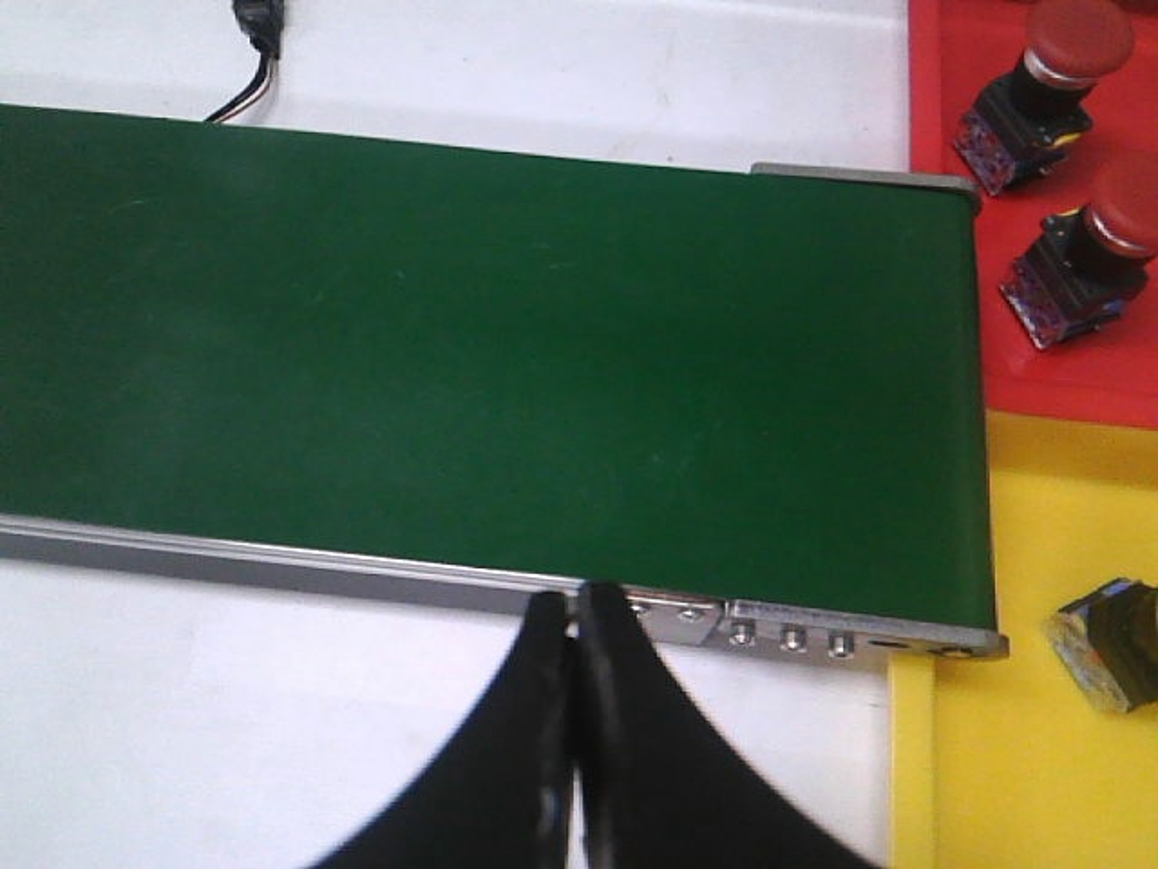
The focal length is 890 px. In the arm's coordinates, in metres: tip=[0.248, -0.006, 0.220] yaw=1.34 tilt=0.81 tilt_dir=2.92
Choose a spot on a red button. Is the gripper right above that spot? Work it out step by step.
Red button: pixel (1082, 37)
Going straight down, the gripper lands at: (604, 754)
Gap right in the picture ≈ 0.182 m
Gap up in the picture ≈ 0.240 m
Picture right, in the arm's axes = (cos(yaw), sin(yaw)) = (cos(1.34), sin(1.34)) = (0.229, 0.973)
Picture up, in the arm's axes = (-sin(yaw), cos(yaw)) = (-0.973, 0.229)
Move = gap right · picture right + gap up · picture up = 0.182 · (0.229, 0.973) + 0.240 · (-0.973, 0.229) = (-0.192, 0.232) m
New position = tip + move = (0.248, -0.006) + (-0.192, 0.232) = (0.056, 0.226) m
Length of the move = √((-0.192)² + 0.232²) = 0.301 m
Lined up (within 0.02 m)? 0.301 ≥ 0.02, so no
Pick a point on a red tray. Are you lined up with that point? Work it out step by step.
Red tray: pixel (1095, 379)
Going straight down, the gripper lands at: (604, 754)
Gap right in the picture ≈ 0.197 m
Gap up in the picture ≈ 0.141 m
Picture right, in the arm's axes = (cos(yaw), sin(yaw)) = (cos(1.34), sin(1.34)) = (0.229, 0.973)
Picture up, in the arm's axes = (-sin(yaw), cos(yaw)) = (-0.973, 0.229)
Move = gap right · picture right + gap up · picture up = 0.197 · (0.229, 0.973) + 0.141 · (-0.973, 0.229) = (-0.092, 0.224) m
New position = tip + move = (0.248, -0.006) + (-0.092, 0.224) = (0.156, 0.218) m
Length of the move = √((-0.092)² + 0.224²) = 0.242 m
Lined up (within 0.02 m)? 0.242 ≥ 0.02, so no
